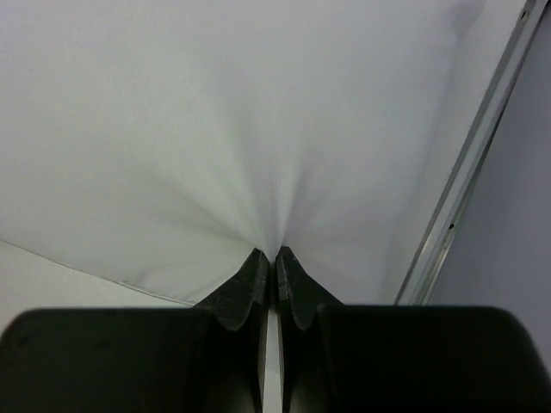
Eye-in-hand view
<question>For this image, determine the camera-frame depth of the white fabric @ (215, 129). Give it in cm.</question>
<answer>Roughly 23.3cm from the viewpoint.</answer>
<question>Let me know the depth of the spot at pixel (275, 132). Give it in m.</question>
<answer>Close to 0.238m.</answer>
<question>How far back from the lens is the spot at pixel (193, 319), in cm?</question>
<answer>3.3cm from the camera.</answer>
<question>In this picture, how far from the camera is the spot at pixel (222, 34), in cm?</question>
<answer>22.6cm.</answer>
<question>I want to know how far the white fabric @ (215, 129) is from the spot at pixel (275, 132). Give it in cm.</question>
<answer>It's about 4.2cm.</answer>
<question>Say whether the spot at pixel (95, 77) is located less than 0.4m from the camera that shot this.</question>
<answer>yes</answer>
